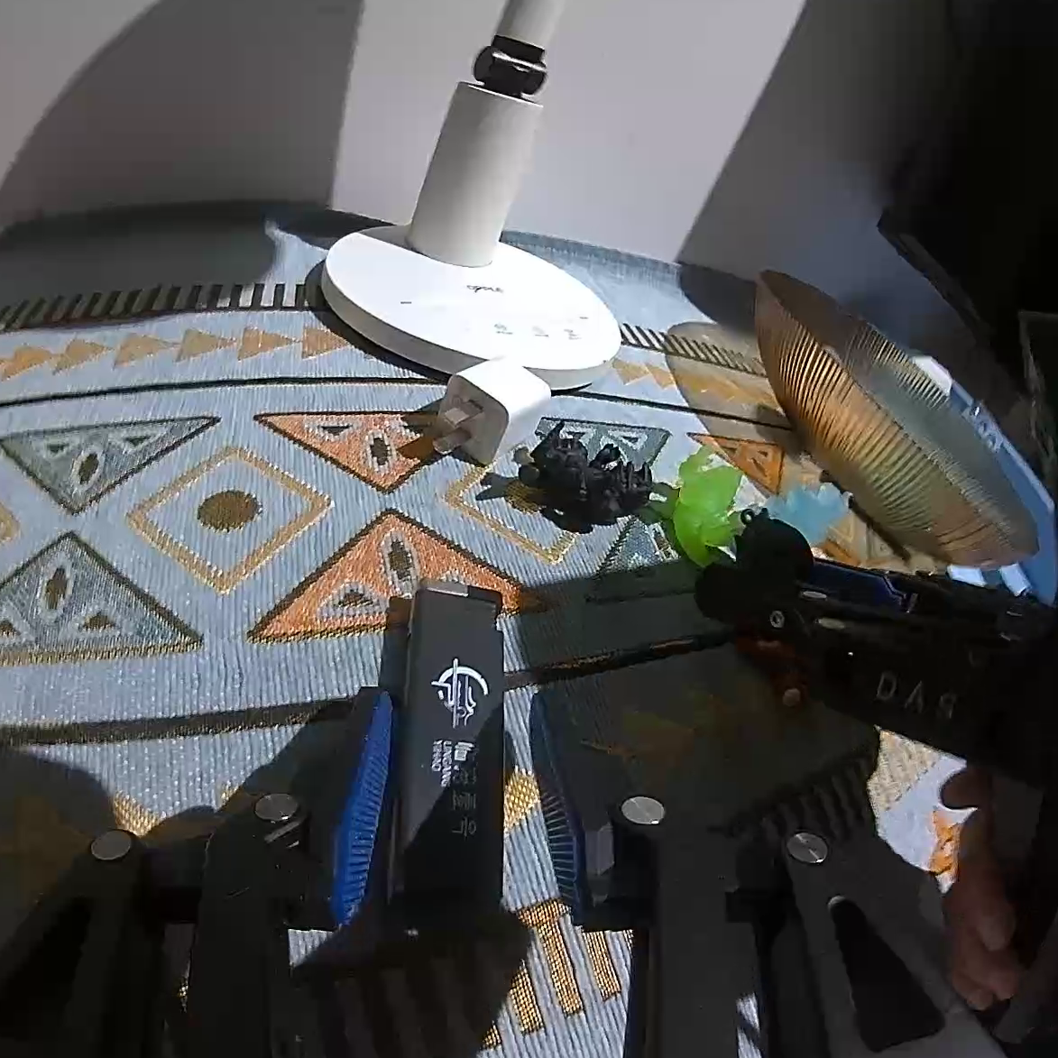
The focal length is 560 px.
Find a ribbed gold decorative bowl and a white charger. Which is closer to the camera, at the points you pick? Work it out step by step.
Ribbed gold decorative bowl: pixel (869, 413), depth ≈ 19.9 cm
White charger: pixel (494, 400), depth ≈ 17.5 cm
Comparison: 17.5 < 19.9
Closer: white charger
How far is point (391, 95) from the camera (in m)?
0.233
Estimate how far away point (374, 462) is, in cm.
18.0
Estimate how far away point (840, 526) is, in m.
0.251
